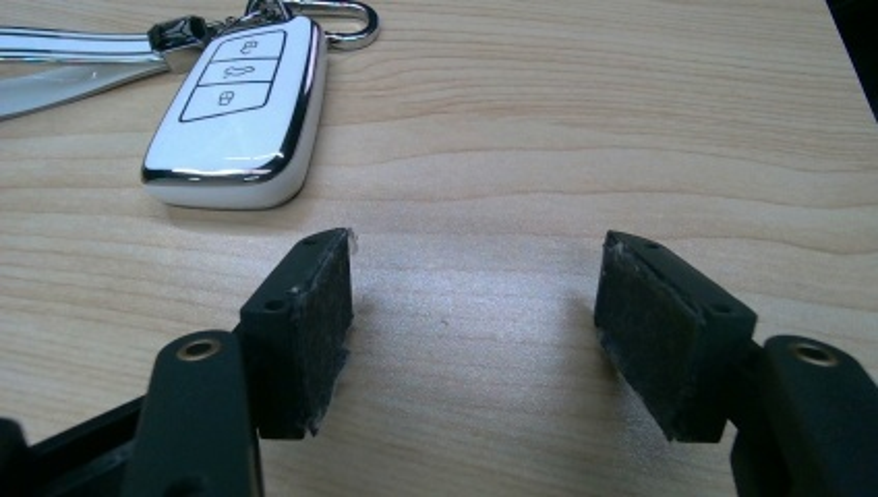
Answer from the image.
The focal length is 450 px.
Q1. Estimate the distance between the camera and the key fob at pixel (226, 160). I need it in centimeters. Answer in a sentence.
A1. Its depth is about 11.2 cm.

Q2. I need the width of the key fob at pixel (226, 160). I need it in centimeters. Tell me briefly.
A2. 3.9 cm, roughly.

